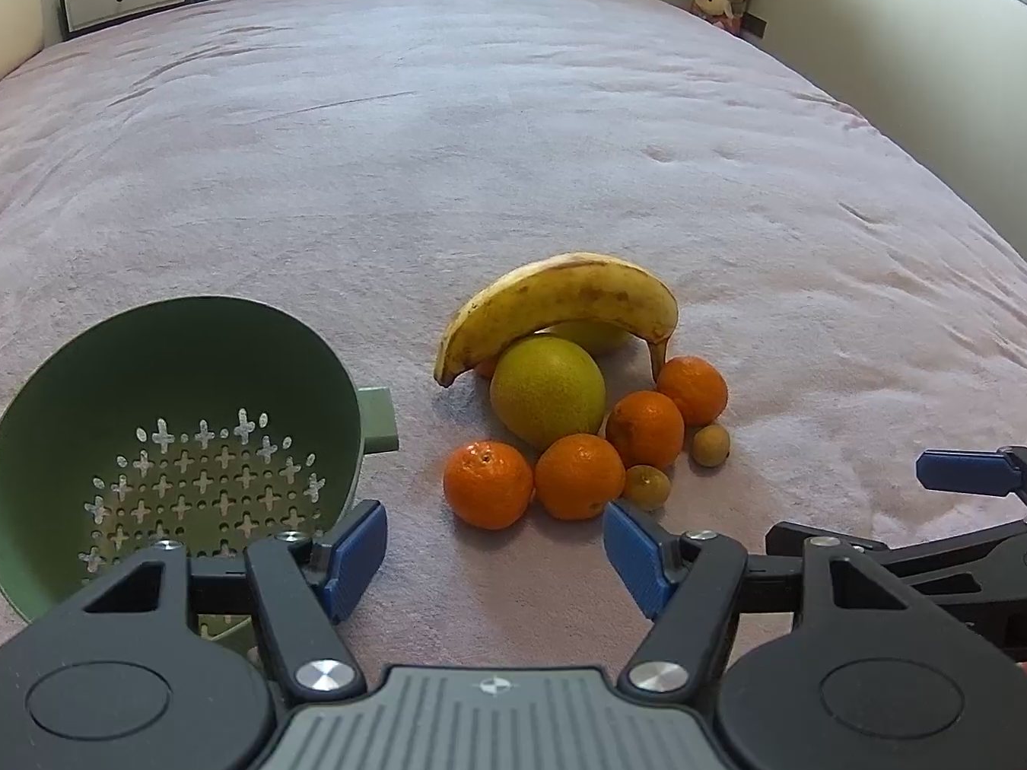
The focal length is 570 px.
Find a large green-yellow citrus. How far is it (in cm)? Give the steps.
Location: (546, 391)
Endpoints: (491, 410), (600, 371)
Span in pixels = sqrt((600 - 491)**2 + (410 - 371)**2) = 116 px
True span ~ 6.5 cm
Depth = focal length * true span / span in pixels = 570 * 6.5 / 116 = 31.9 cm
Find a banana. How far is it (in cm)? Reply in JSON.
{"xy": [560, 302], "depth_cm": 30.9}
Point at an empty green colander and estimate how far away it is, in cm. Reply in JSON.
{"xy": [172, 431], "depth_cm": 30.4}
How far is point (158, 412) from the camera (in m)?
0.297
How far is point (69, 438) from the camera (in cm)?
24.9
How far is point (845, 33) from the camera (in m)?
1.534
